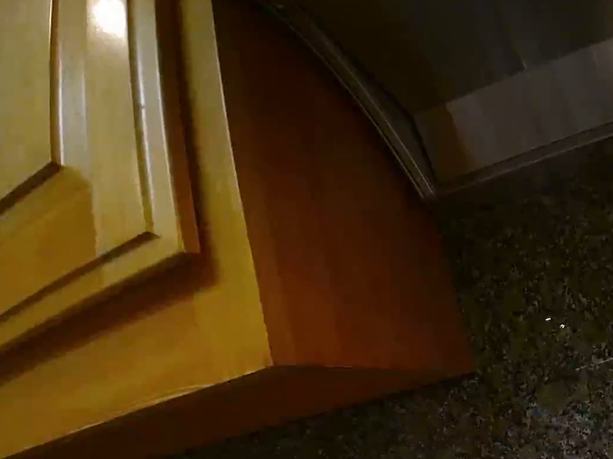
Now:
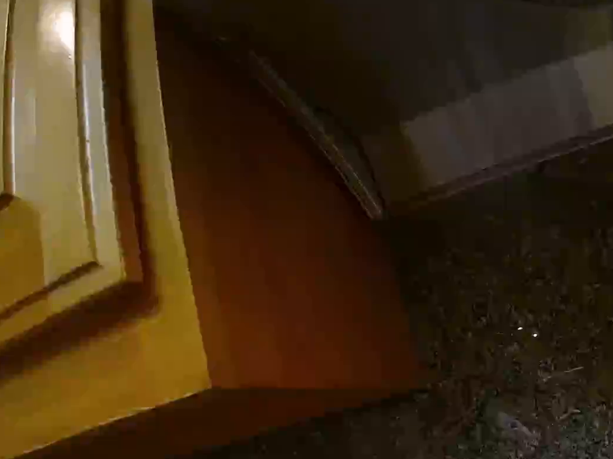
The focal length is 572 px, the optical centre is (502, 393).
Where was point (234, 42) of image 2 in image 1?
[291, 10]
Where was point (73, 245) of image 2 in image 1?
[127, 216]
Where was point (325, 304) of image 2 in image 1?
[380, 284]
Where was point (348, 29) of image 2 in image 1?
out of view
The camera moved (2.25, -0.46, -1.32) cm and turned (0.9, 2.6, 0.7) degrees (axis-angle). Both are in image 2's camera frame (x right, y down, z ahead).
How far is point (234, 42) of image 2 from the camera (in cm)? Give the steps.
Same point in image 1: (291, 10)
Lens distortion: too large to triangulate
Depth by eye ≈ 31.9 cm
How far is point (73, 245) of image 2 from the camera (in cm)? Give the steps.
Same point in image 1: (127, 216)
Lens distortion: too large to triangulate
Depth by eye ≈ 25.5 cm
